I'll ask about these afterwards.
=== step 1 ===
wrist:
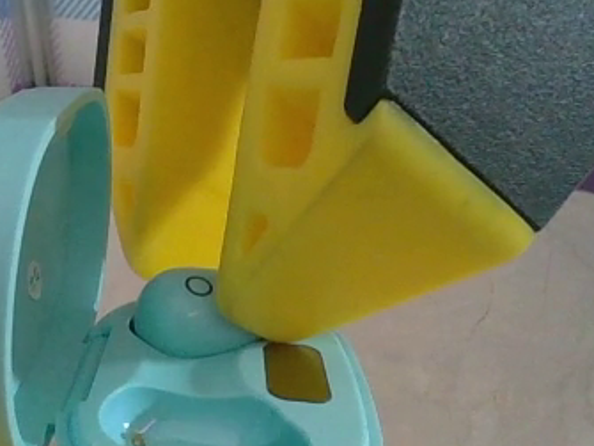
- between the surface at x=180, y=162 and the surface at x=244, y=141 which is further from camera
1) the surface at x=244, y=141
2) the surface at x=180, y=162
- 2
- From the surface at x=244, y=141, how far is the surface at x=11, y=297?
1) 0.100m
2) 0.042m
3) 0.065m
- 2
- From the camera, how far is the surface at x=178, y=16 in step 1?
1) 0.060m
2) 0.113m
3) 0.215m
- 2
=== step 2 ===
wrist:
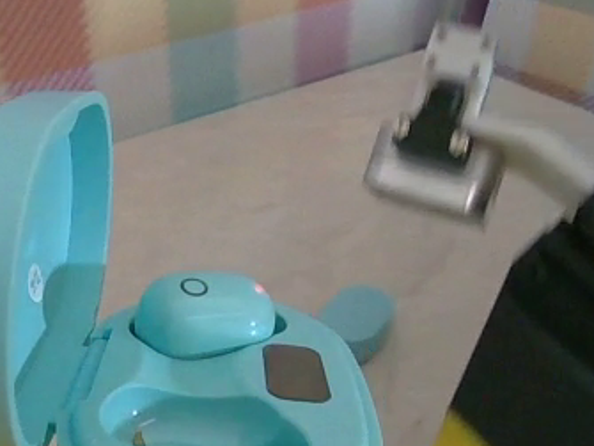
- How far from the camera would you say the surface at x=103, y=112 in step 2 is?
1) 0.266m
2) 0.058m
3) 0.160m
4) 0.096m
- 4
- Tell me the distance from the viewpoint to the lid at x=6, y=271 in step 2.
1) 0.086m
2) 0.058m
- 2
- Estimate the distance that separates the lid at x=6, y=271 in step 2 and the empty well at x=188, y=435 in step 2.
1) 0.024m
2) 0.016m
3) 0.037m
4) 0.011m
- 3
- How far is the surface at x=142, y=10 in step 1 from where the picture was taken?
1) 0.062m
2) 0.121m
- 2
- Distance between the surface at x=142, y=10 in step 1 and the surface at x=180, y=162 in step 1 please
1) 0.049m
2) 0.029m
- 2
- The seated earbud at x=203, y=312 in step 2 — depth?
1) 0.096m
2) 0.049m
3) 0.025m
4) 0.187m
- 1
